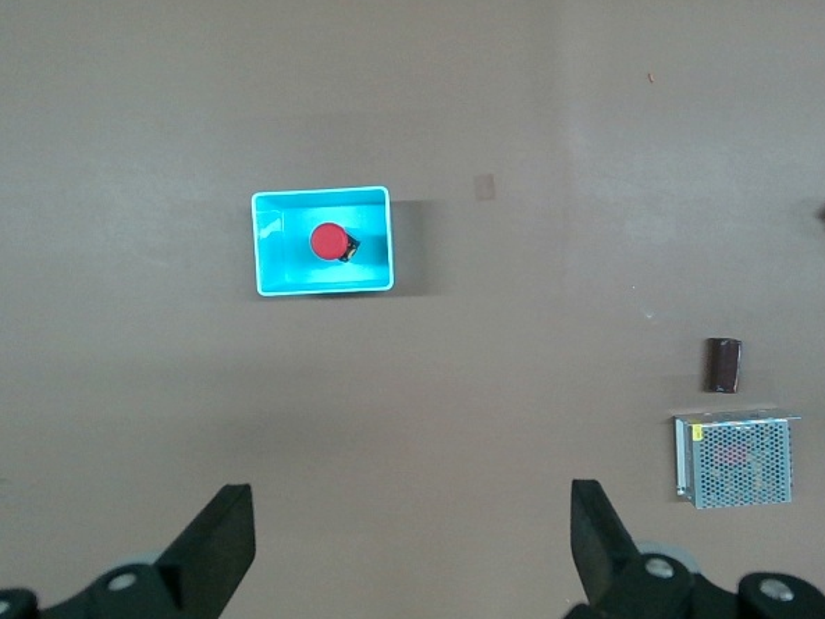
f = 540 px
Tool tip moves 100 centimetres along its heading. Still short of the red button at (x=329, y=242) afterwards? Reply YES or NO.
NO
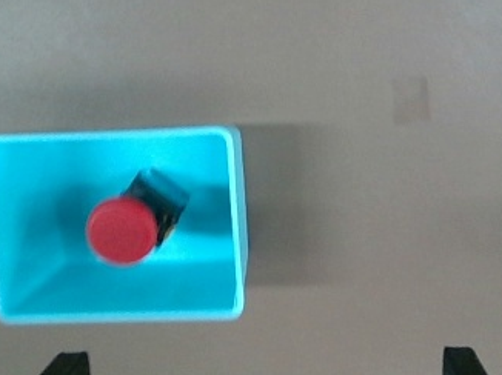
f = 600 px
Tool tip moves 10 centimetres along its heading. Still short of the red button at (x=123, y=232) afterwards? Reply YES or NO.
YES
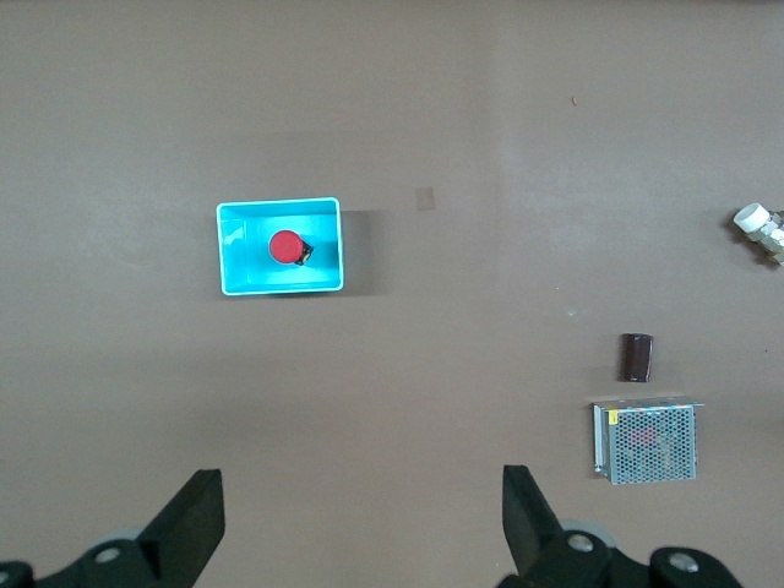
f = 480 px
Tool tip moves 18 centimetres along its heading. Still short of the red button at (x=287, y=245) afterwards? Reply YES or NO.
YES
